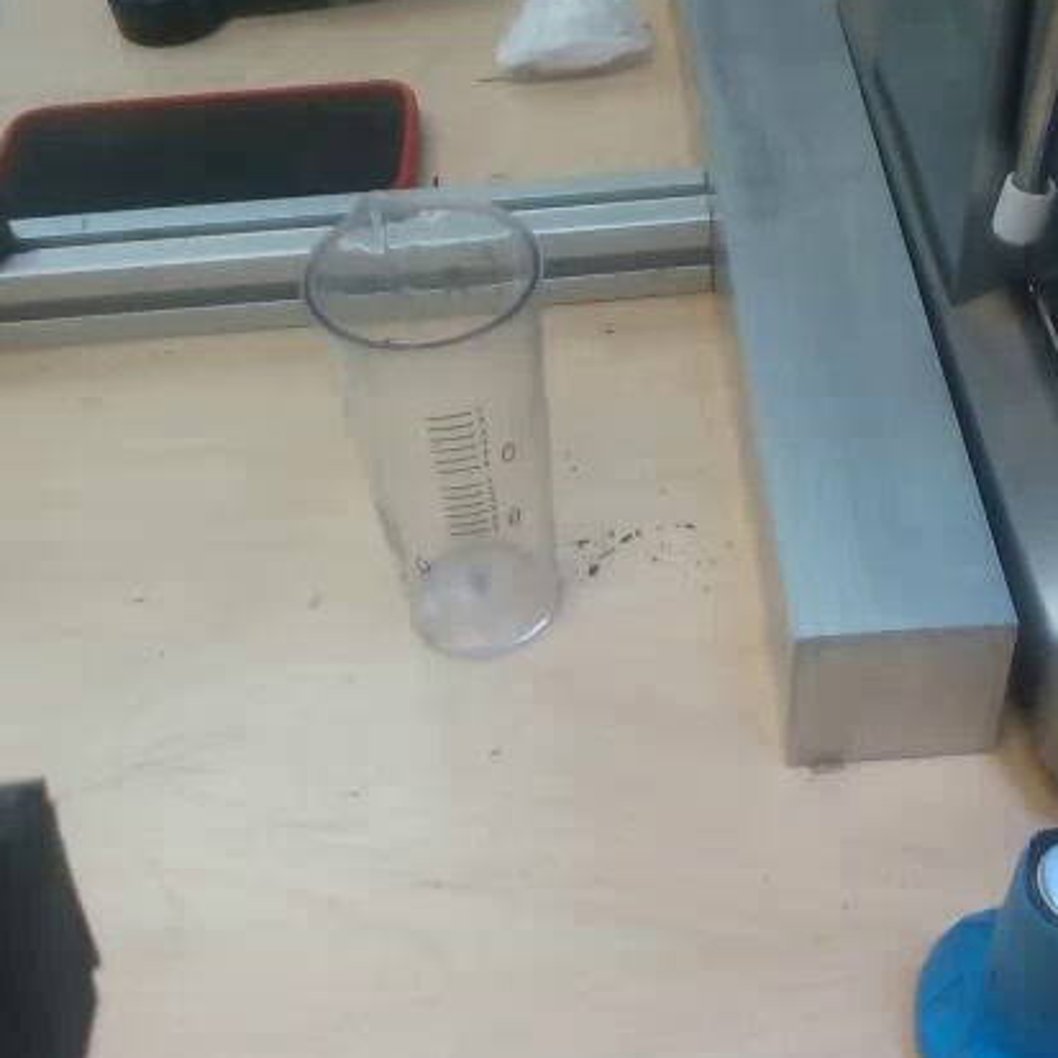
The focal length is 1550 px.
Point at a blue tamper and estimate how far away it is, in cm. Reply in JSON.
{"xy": [1049, 992], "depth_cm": 29.3}
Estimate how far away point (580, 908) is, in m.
0.36
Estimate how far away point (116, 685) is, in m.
0.41
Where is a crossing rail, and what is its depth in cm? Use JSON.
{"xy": [180, 262], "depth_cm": 48.6}
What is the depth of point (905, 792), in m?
0.38
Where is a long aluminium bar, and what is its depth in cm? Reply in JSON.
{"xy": [821, 301], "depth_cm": 42.3}
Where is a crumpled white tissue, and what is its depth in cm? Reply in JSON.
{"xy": [572, 24], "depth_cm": 58.7}
